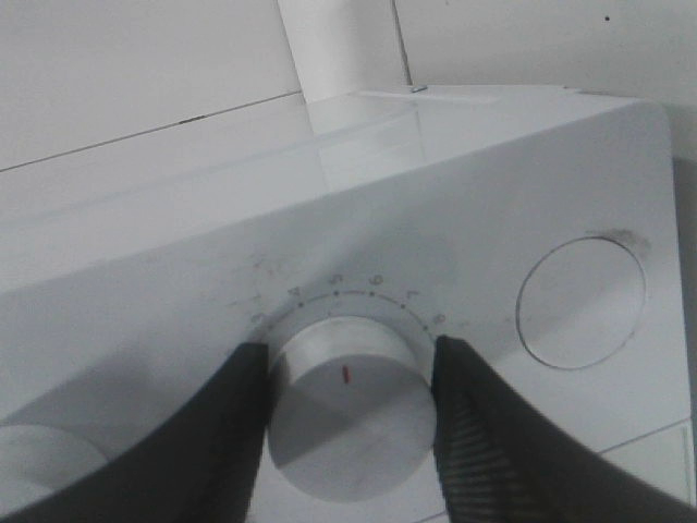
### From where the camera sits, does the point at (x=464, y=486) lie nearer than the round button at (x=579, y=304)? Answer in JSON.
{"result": true}

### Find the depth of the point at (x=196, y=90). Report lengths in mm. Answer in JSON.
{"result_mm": 864}

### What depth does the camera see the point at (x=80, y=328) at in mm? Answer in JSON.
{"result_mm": 115}

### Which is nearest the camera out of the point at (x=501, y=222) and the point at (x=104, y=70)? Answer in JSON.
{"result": "point at (x=501, y=222)"}

